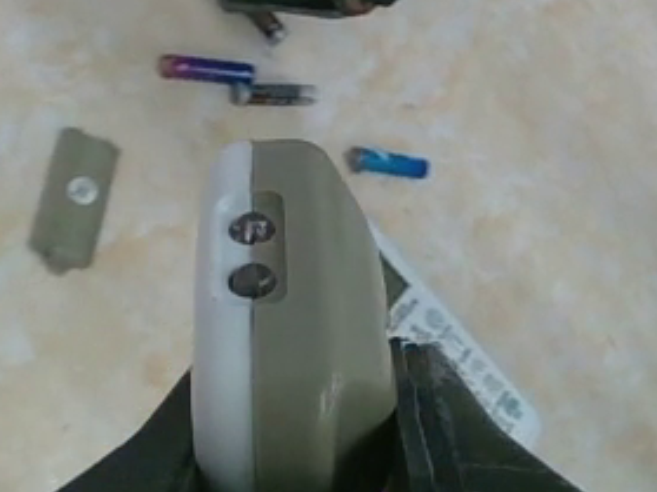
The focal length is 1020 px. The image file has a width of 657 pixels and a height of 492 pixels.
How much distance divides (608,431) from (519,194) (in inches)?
5.16

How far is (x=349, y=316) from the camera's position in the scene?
0.366ft

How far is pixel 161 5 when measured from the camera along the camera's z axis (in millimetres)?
456

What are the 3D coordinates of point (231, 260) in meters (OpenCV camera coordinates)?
(-0.011, 0.002, 0.112)

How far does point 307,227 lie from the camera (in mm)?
116

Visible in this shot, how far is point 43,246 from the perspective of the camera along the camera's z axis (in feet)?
1.259

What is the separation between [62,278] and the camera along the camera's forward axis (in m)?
0.383

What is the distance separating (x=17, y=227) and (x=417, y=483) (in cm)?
30.7

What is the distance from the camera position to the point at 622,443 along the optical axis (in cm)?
51.9

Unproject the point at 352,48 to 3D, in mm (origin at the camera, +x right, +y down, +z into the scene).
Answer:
(12, -100, 513)

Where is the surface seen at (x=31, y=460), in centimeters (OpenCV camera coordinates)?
(-10.3, 7.5, 35.4)

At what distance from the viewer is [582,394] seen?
516 mm

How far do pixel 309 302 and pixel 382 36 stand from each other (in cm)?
43.5

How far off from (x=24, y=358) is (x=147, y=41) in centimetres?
15.6

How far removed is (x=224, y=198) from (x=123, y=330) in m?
0.282

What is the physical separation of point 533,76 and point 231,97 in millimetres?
210

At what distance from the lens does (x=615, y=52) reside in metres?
0.643

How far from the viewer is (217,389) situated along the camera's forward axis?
4.12 inches
